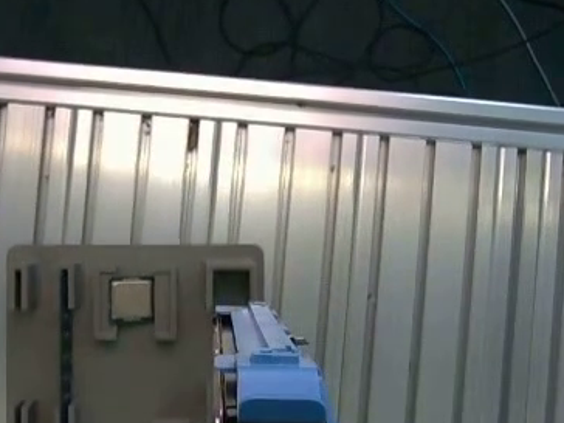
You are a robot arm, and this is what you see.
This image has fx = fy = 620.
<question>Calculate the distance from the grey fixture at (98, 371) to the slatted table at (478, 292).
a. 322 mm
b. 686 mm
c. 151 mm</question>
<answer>a</answer>
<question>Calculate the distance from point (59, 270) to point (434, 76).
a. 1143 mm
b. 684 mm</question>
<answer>a</answer>
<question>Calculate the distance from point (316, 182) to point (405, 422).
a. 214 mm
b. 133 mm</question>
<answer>a</answer>
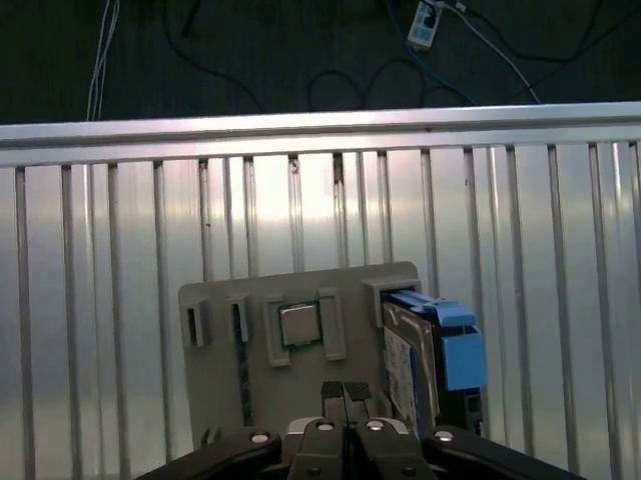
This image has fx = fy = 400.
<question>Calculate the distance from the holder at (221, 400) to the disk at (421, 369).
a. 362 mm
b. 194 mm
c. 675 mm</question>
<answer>b</answer>
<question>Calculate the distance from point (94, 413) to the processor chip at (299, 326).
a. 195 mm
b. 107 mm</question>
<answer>a</answer>
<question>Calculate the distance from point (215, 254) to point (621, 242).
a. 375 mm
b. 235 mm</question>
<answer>a</answer>
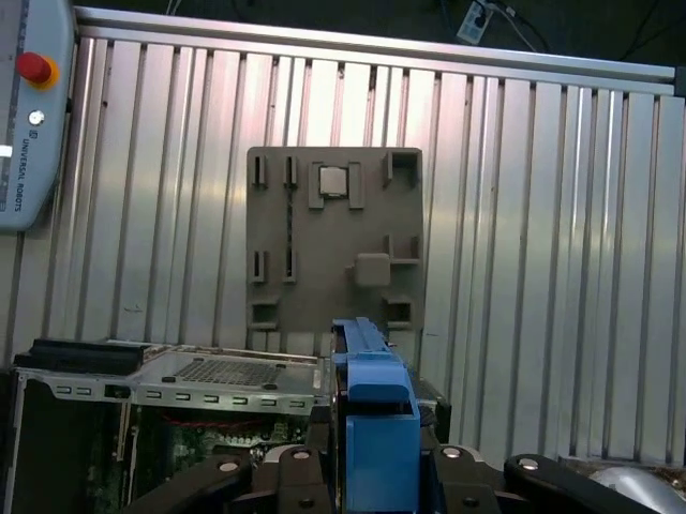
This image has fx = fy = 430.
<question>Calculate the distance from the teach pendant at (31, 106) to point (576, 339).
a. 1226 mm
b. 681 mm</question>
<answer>b</answer>
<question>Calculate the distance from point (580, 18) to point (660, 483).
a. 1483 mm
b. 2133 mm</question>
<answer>a</answer>
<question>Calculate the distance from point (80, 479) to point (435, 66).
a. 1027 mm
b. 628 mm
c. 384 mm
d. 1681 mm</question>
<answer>b</answer>
